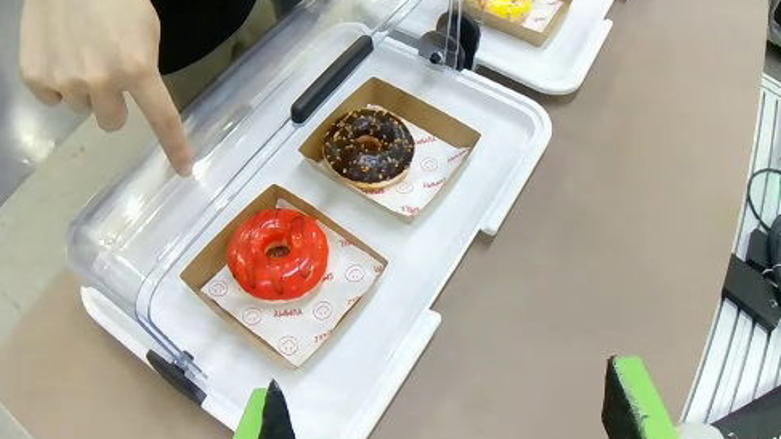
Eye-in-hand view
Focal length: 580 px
teleop here, will the red donut near (x=278, y=253) fit between the pads at 4.8 centimeters open? (Y/N)
N

